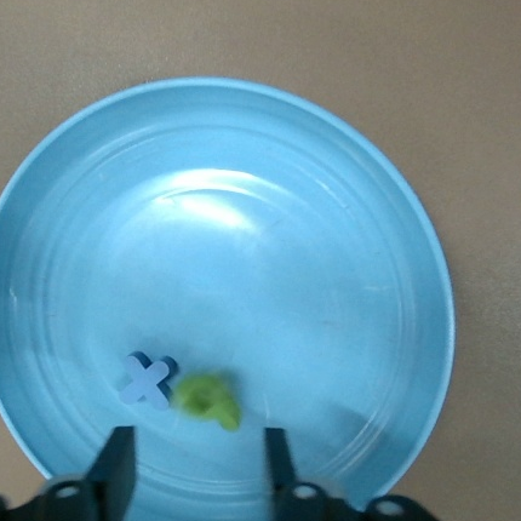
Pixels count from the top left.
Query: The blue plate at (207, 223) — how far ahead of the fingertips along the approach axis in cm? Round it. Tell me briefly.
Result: Something like 5 cm.
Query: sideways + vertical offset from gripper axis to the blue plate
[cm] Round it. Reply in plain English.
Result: 0 cm to the right and 9 cm up, then it's aligned.
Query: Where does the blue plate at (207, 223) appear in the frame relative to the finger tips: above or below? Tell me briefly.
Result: In the frame, the blue plate at (207, 223) is above the finger tips.
